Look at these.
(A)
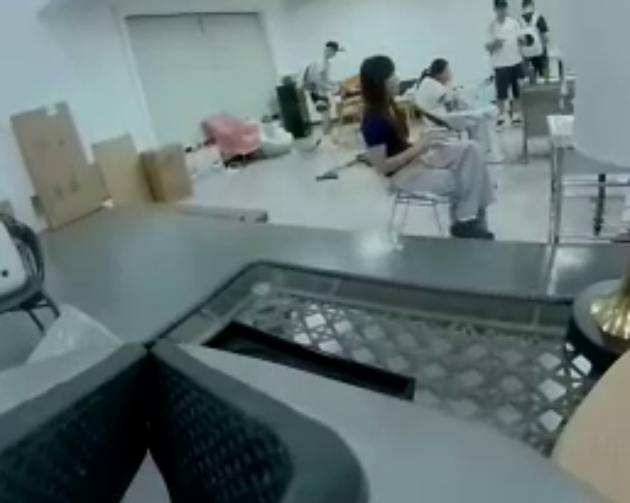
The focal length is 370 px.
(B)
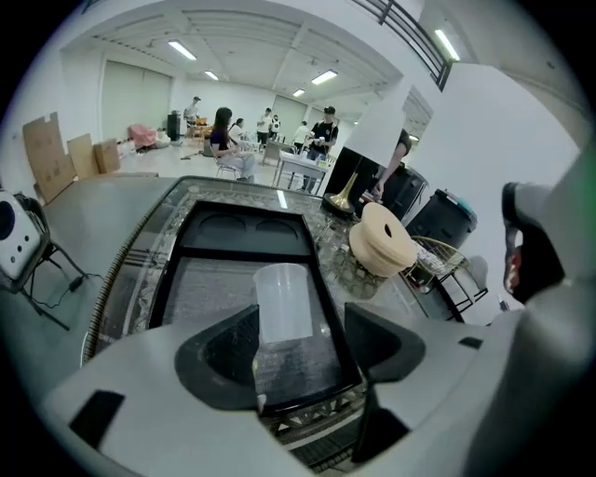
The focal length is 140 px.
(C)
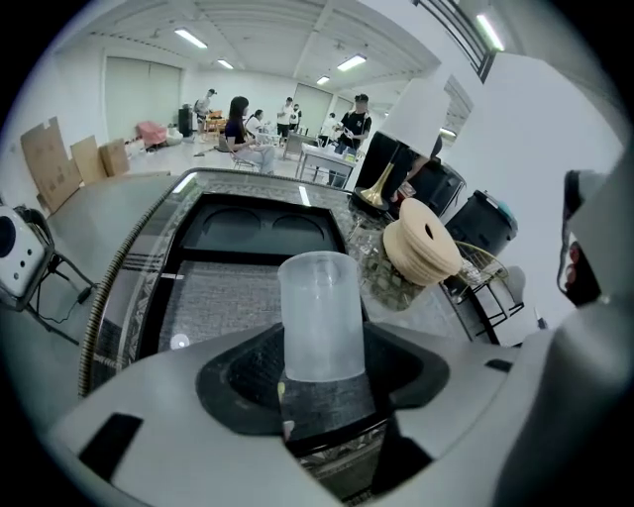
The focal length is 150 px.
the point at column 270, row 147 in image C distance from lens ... 1.71 meters
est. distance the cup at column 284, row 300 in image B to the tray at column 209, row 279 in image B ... 0.11 meters
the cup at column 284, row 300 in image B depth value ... 0.15 meters
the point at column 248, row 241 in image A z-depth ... 2.54 meters
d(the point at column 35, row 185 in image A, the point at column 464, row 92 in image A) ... 4.17 meters
